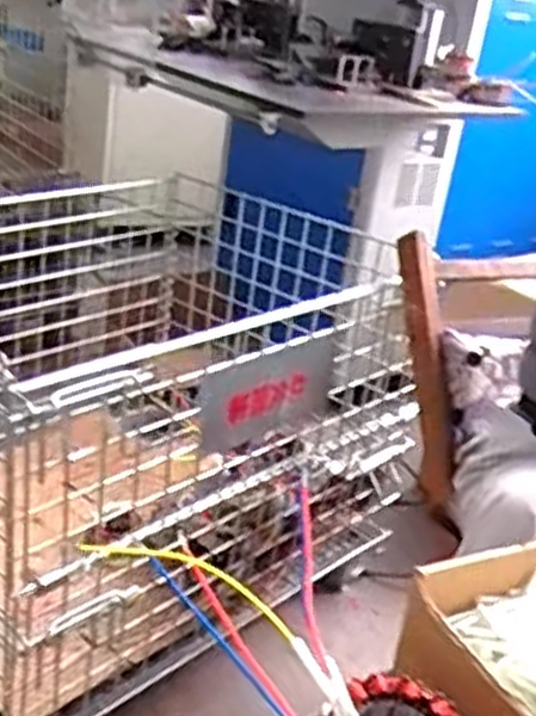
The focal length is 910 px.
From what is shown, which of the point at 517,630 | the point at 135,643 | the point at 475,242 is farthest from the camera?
the point at 475,242

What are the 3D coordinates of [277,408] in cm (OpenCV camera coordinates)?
(1.2, 6.6, 119.5)

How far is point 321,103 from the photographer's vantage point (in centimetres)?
171.2

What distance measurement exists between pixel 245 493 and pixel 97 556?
265mm

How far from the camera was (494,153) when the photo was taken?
201.0 cm

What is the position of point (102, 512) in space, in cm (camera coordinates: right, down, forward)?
(-18.5, 17.1, 100.0)

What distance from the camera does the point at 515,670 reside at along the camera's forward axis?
0.568 m

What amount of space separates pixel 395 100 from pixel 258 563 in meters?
0.903

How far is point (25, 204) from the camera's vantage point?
1.512m

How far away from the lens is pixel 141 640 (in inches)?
46.51

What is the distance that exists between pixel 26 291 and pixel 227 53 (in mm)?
813

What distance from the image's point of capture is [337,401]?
1.311 meters

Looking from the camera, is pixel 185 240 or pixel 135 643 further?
pixel 185 240

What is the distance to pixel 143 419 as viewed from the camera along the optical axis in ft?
3.304

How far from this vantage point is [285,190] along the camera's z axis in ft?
5.992

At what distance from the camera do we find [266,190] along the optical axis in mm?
1799

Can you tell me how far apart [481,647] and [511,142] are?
1.598 m

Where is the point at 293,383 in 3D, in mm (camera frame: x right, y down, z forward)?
(32, 34, 1200)

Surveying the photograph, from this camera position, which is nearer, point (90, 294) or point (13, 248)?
point (13, 248)

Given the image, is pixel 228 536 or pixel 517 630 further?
pixel 228 536

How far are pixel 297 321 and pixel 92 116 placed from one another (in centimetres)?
186.3

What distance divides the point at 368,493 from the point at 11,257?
71.4 centimetres

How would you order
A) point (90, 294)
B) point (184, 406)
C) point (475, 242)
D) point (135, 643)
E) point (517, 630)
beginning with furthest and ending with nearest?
1. point (475, 242)
2. point (90, 294)
3. point (135, 643)
4. point (184, 406)
5. point (517, 630)
